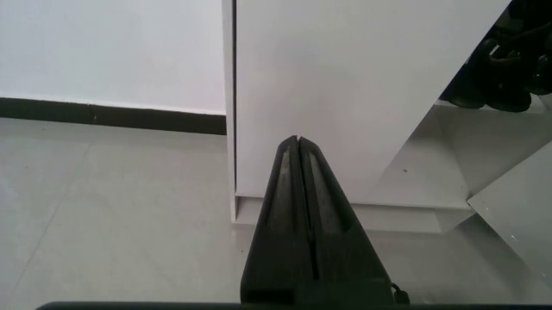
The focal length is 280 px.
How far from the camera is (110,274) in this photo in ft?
1.541

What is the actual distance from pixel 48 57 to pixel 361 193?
0.613m

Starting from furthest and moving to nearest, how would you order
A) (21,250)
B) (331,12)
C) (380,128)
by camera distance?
(21,250), (380,128), (331,12)

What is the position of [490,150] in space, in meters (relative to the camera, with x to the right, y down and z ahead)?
(0.352, -0.012, 0.456)

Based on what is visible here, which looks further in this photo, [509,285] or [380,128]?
[509,285]

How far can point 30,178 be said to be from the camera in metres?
0.553

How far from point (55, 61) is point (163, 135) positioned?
0.235m

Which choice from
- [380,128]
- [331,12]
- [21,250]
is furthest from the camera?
[21,250]

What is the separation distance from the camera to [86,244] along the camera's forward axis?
0.493 m

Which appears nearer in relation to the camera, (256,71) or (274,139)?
(256,71)

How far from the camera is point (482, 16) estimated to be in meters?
0.228

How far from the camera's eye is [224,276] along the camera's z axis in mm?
489

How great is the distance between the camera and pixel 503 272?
0.555 metres

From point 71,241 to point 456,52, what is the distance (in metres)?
0.627

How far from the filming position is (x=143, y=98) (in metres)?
0.584

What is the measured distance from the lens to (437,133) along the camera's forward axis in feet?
1.837

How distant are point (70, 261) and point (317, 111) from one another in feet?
1.593

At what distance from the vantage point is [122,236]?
50.8cm

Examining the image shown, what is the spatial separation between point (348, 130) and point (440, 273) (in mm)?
404

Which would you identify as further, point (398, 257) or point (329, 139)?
point (398, 257)

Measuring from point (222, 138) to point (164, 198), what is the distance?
18.4 cm

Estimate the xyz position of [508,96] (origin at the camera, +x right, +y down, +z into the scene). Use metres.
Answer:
(0.285, -0.074, 0.341)

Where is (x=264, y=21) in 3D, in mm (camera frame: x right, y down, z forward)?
(-9, -114, 236)
